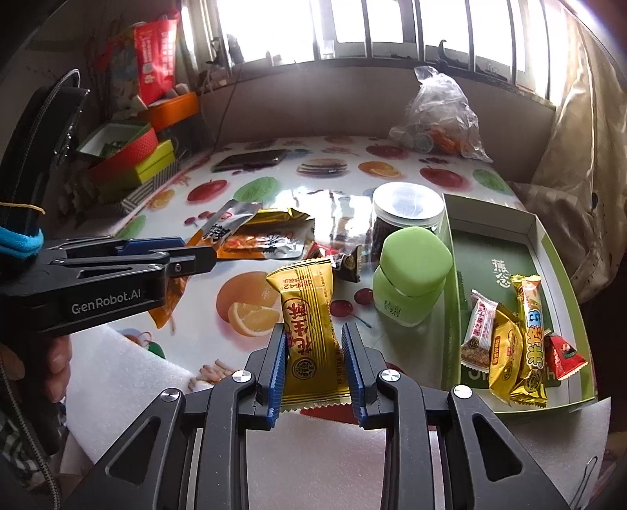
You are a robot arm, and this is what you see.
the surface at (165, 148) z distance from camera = 498 mm
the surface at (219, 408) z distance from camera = 60 mm
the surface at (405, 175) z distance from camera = 372 mm
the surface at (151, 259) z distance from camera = 101 mm
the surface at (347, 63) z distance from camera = 456 mm
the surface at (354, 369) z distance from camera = 82 mm
